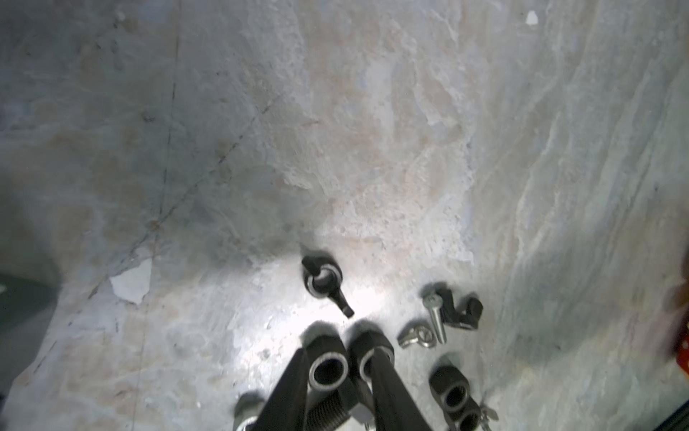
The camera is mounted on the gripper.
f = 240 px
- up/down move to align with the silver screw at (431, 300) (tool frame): Down 3 cm.
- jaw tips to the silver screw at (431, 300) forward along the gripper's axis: 5 cm.
